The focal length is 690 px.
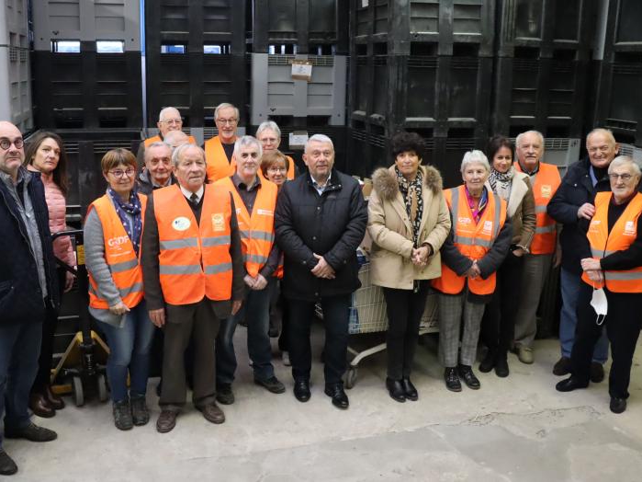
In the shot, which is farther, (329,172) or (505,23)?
(505,23)

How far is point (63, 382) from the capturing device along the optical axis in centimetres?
520

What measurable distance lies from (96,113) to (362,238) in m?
3.55

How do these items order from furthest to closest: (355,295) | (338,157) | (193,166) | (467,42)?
(338,157), (467,42), (355,295), (193,166)

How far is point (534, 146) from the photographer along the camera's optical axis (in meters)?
5.67

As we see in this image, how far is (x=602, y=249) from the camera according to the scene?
4.98m

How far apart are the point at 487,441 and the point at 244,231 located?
220cm

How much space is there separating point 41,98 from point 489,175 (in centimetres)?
442

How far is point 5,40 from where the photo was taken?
5.61m

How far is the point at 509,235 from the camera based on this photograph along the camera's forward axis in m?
5.30

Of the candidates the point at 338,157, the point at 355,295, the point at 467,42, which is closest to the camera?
the point at 355,295

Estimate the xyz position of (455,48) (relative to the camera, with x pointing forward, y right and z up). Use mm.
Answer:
(6650, 1284, 1843)

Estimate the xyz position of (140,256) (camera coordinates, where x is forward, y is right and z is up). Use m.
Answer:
(4.47, -1.16, -0.10)

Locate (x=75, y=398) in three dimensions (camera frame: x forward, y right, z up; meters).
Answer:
(5.01, -1.78, -1.14)

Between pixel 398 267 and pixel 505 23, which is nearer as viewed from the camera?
pixel 398 267

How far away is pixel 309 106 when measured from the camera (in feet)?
24.8

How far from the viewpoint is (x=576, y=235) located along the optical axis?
5.50 meters

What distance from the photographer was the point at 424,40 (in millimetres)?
6386

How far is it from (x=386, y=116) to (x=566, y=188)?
1905 mm

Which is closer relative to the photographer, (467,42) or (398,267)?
(398,267)

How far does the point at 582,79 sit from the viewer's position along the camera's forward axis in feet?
22.9

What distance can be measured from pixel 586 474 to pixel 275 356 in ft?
8.93

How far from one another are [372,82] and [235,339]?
2900mm
